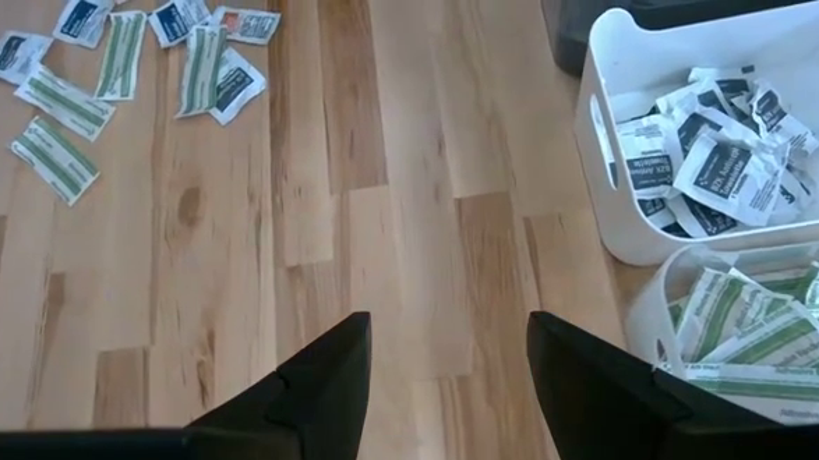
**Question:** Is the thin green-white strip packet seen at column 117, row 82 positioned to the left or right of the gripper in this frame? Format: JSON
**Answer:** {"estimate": "left"}

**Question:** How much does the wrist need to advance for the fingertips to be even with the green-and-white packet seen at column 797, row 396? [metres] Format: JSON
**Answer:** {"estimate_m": 0.082}

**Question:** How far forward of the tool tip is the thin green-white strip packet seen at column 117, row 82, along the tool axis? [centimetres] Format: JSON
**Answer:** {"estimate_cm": 30.6}

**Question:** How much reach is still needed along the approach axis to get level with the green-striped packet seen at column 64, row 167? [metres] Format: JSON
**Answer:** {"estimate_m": 0.263}

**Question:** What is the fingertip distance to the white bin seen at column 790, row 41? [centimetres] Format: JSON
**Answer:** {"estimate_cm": 32.5}

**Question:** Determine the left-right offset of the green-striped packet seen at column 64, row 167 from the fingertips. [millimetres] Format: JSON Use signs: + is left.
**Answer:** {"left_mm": 292}

